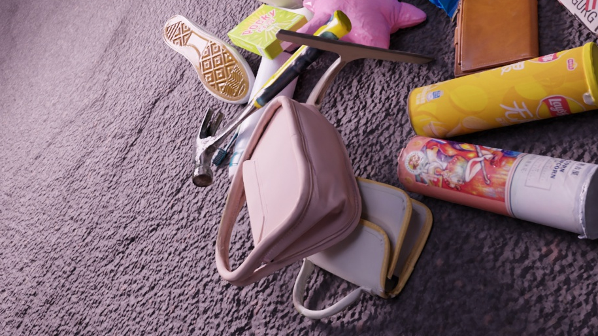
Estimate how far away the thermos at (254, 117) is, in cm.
92.7
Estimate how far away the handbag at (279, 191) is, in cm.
74.2
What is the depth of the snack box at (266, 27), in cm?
98.1
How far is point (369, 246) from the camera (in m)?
0.680
